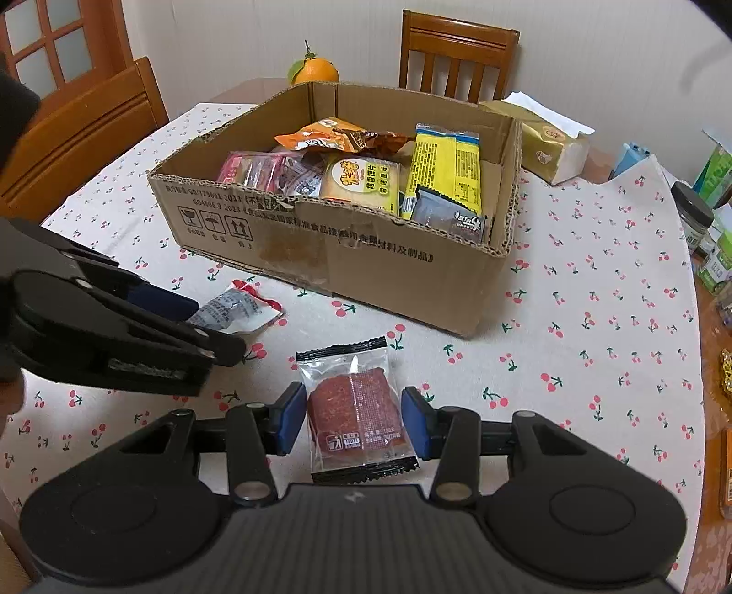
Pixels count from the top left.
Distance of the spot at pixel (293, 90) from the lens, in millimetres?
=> 325 millimetres, roughly.
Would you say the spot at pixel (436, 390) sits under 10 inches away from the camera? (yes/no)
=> yes
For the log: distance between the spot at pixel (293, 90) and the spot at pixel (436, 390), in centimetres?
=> 34.9 centimetres
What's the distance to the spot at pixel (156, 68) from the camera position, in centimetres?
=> 130.2 centimetres from the camera.
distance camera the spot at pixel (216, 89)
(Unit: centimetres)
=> Depth: 134.1 centimetres.
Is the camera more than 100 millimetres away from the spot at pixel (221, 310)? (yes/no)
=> yes
